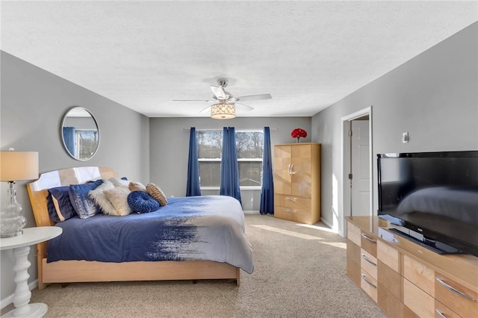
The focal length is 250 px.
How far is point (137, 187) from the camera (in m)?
3.429
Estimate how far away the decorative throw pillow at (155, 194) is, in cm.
346.7
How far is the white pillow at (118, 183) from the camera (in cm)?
347.5
